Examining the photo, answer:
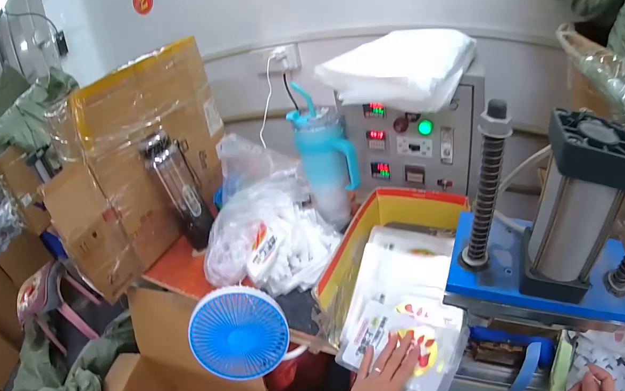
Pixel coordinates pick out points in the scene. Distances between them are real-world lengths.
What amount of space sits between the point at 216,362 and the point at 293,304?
19.7 cm

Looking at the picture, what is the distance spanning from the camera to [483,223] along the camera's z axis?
28.1 centimetres

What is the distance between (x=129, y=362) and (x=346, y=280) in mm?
805

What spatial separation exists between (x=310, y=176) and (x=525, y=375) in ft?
1.91

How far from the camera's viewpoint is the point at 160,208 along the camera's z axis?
0.78 meters

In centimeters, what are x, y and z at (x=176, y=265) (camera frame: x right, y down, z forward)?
(-36.4, 17.2, 79.6)

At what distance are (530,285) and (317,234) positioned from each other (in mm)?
477

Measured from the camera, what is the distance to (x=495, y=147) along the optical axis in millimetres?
234

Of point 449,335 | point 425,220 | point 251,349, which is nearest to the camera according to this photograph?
point 449,335

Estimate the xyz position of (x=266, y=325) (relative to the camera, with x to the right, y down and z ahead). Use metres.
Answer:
(-0.077, 0.207, 0.493)

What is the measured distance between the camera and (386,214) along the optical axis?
2.327 ft

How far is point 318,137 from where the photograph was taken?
2.145 feet

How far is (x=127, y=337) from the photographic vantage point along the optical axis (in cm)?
116.1

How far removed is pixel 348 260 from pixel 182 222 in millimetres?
439

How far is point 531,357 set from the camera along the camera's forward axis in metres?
0.35

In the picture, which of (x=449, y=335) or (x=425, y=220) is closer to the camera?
(x=449, y=335)

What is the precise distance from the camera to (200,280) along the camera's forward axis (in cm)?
73.3

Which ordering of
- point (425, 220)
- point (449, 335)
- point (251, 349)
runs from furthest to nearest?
point (425, 220), point (251, 349), point (449, 335)

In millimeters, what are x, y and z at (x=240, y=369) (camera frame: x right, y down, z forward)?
(-128, 285, 483)

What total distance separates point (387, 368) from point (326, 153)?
432 mm

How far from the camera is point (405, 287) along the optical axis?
0.53 metres
